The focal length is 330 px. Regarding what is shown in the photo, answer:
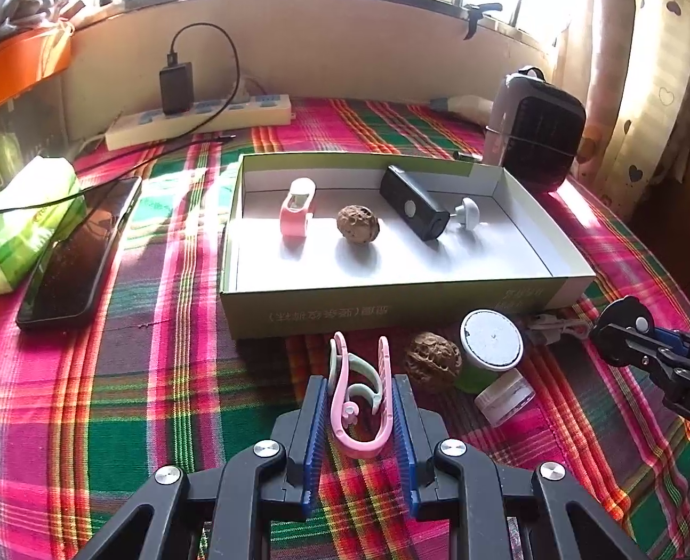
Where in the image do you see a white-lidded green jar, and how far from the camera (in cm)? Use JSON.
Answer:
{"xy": [491, 350], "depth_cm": 13.8}

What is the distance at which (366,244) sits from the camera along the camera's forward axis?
0.744 feet

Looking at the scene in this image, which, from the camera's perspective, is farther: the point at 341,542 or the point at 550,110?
the point at 550,110

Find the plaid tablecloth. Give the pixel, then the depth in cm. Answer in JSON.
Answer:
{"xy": [145, 392], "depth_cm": 13.6}

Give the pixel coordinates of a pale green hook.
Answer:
(376, 377)

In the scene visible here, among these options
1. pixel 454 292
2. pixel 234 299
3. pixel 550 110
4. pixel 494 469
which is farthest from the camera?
pixel 550 110

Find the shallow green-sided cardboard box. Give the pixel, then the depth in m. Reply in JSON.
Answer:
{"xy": [411, 302], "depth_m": 0.163}

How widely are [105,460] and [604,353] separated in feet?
0.925

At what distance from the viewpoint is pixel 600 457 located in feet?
0.415

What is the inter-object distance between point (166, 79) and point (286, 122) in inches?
6.86

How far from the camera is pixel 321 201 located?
25.7cm

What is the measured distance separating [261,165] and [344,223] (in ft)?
0.303

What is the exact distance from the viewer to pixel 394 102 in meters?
0.531

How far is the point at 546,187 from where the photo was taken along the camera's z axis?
12.95 inches

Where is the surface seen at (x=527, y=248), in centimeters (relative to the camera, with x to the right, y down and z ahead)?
(15.5, -2.9, 25.0)

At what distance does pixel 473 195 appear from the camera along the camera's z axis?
0.979ft

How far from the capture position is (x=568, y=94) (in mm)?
259

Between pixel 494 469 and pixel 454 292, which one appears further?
pixel 454 292

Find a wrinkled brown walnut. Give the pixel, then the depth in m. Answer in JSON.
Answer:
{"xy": [358, 225], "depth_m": 0.206}

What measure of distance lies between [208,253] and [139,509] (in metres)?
0.179

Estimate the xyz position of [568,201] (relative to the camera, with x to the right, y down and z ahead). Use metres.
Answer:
(0.293, -0.110, 0.353)

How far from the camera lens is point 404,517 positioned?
11.0 cm
